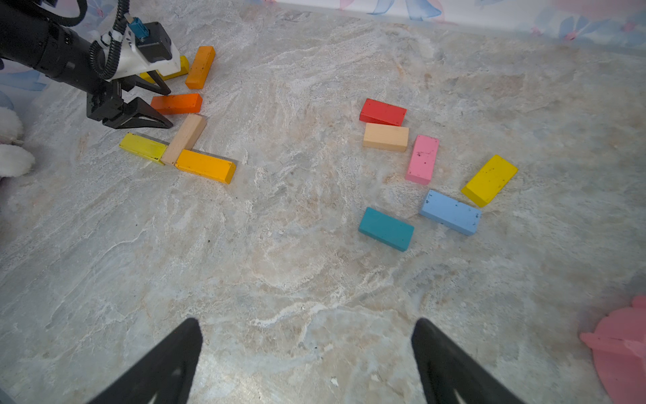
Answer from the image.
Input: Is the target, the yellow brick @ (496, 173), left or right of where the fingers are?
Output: right
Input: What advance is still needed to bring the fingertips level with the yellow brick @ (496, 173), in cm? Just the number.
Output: 20.5
